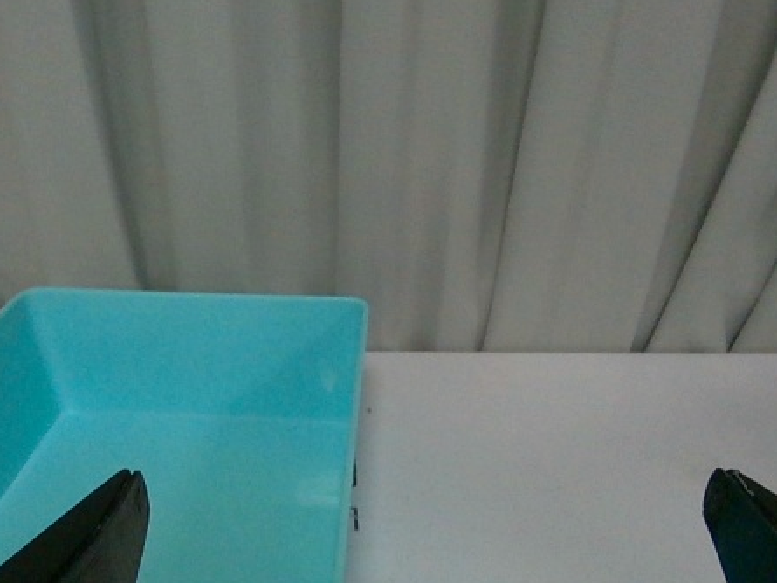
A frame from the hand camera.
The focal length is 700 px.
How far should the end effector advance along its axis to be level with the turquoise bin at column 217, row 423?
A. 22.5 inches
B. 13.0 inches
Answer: B. 13.0 inches
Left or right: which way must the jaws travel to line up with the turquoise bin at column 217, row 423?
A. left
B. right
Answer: A. left
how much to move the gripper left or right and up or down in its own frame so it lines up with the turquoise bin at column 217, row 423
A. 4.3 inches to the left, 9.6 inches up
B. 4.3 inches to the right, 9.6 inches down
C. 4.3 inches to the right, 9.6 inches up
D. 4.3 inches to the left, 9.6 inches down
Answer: D. 4.3 inches to the left, 9.6 inches down
